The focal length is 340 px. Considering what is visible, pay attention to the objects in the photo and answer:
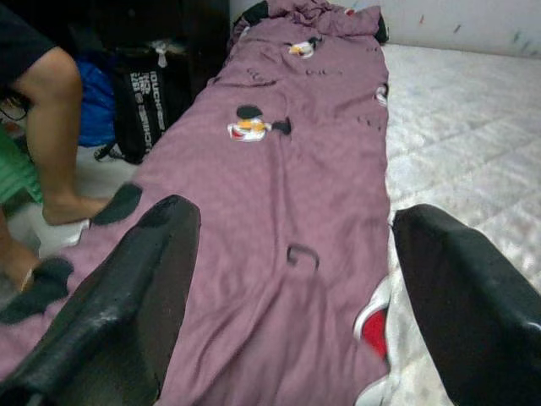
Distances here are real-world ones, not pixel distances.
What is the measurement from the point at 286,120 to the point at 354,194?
258 mm

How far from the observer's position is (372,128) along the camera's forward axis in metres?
0.671

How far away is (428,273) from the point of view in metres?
0.081

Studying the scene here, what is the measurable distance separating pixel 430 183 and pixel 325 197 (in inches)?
8.47

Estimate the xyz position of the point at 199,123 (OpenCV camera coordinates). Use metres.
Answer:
(-0.140, -0.147, 0.678)

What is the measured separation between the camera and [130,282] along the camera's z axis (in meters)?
0.060

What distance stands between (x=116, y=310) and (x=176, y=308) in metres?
0.025

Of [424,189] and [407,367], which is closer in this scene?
[407,367]

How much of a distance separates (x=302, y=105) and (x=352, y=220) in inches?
14.37

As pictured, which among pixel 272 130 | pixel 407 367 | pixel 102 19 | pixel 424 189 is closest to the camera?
pixel 407 367

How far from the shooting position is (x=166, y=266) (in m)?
0.071

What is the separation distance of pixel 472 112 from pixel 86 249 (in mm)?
849

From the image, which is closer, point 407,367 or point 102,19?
point 407,367

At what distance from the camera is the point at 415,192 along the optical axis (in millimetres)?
569

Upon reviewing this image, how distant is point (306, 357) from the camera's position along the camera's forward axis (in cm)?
28.7

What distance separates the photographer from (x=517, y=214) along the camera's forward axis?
53.7cm

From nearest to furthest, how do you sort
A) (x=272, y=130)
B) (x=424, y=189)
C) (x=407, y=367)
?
(x=407, y=367) → (x=424, y=189) → (x=272, y=130)

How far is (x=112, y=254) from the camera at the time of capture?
68mm

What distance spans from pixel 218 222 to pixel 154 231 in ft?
1.271

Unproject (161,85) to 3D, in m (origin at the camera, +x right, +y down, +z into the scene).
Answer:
(-0.358, -0.372, 1.126)

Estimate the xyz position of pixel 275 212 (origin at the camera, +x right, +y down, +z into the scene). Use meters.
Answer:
(0.006, 0.019, 0.477)

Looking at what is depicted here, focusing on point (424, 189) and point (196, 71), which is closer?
point (424, 189)

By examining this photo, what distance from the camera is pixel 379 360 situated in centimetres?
32.6
